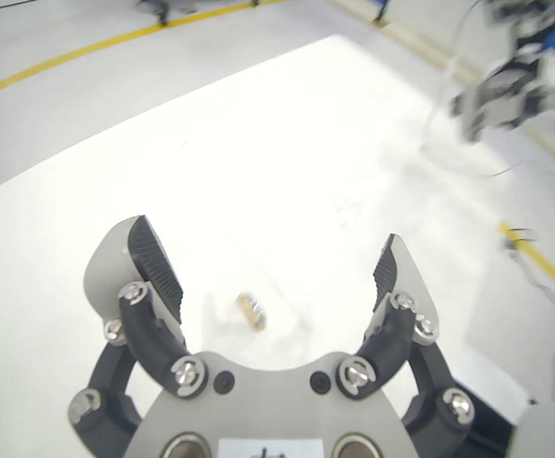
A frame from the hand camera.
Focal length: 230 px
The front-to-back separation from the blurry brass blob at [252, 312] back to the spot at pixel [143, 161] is 74 mm.
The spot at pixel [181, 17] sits 1476 mm from the camera.
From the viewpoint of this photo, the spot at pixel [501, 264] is 410 mm away.
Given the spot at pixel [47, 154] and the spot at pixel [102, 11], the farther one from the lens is the spot at pixel [102, 11].
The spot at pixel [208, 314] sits 263 mm from the camera.
